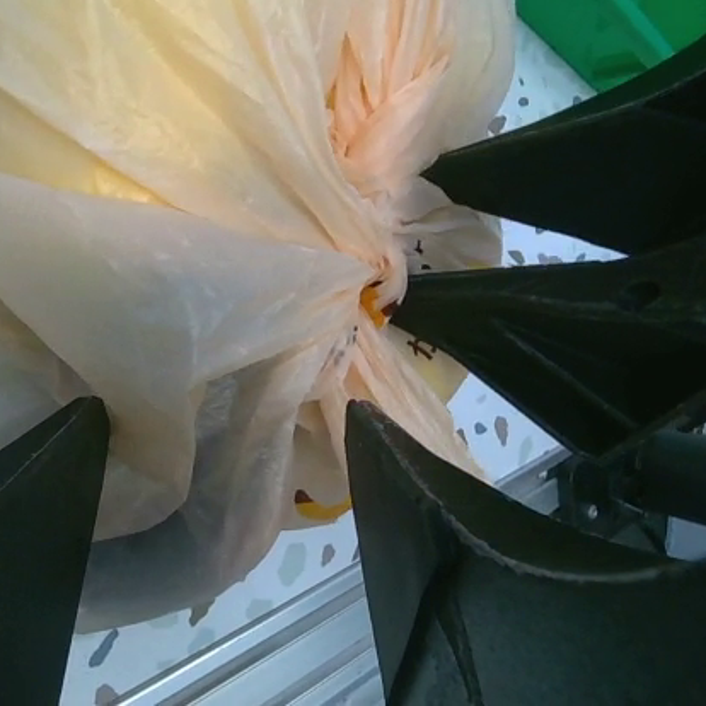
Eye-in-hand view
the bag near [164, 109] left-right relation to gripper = Left
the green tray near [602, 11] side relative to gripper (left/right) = Right
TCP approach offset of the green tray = 28 centimetres
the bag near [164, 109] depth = 14 centimetres
